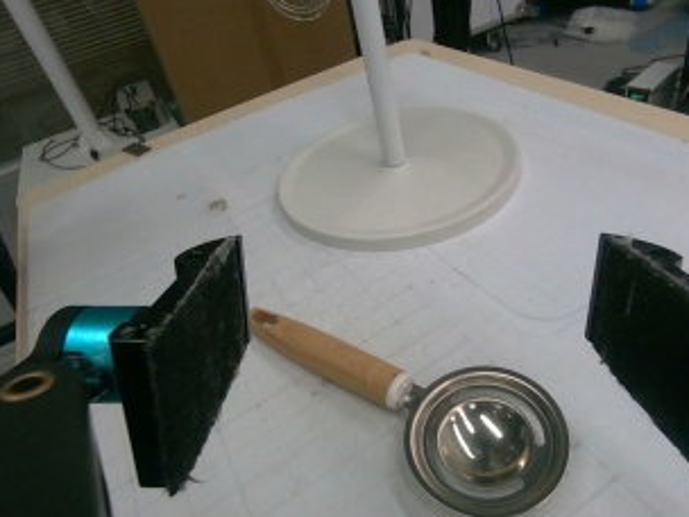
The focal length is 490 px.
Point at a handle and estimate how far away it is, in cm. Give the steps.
Position in the image: (361, 373)
Edges: (319, 373), (336, 338)
Size in pixels = sqrt((336 - 319)^2 + (373 - 338)^2) = 39 px
Physical size: about 2.1 cm
Distance = focal length * physical size / size in pixels = 490 * 2.1 / 39 = 26.4 cm
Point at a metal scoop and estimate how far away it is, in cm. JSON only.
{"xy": [486, 434], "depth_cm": 22.2}
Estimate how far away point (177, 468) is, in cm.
7.1
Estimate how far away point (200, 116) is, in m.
1.893
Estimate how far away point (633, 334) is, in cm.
8.6
